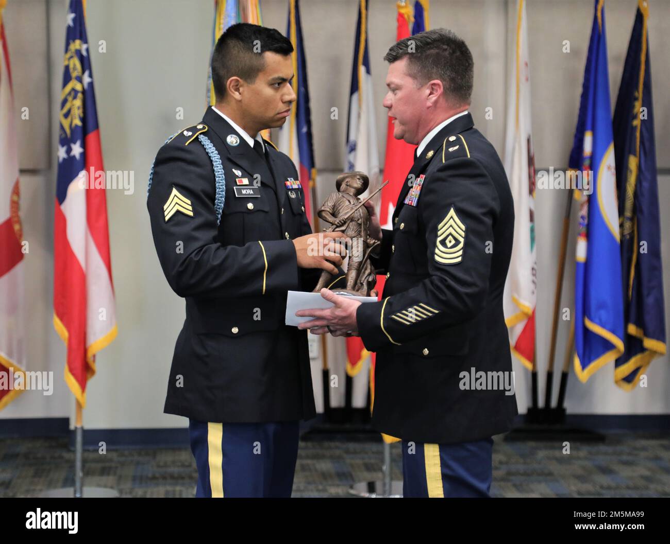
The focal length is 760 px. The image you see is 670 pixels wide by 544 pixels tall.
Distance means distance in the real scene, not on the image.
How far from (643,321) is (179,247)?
3210 millimetres

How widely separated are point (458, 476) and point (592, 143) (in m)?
2.92

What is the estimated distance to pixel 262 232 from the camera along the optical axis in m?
2.03

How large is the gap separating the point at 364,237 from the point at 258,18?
2.14 metres

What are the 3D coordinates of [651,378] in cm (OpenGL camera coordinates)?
(202, -68, -485)

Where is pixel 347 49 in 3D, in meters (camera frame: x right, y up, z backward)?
(0.08, 1.38, -4.68)

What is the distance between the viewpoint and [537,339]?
4.81 metres

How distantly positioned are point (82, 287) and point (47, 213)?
3.40 feet

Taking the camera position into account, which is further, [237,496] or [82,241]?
[82,241]

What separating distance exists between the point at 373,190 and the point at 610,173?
221 cm

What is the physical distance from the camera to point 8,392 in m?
3.83

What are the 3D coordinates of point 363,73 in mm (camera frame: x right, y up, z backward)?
(156, 1104, -4227)

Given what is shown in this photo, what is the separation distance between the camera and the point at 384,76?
4.68 meters

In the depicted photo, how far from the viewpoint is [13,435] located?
4.62 meters

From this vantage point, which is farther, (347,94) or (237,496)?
(347,94)

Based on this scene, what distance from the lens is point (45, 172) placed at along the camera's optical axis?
450cm

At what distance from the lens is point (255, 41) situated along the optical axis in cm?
206

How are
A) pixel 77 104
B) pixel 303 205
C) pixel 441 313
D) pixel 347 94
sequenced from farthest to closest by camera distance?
1. pixel 347 94
2. pixel 77 104
3. pixel 303 205
4. pixel 441 313

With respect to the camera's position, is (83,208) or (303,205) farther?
(83,208)

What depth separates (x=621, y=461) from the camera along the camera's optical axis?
14.0 ft

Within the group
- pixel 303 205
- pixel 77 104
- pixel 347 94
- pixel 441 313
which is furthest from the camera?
pixel 347 94

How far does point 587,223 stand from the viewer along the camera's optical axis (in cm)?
424

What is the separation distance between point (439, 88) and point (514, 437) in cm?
320
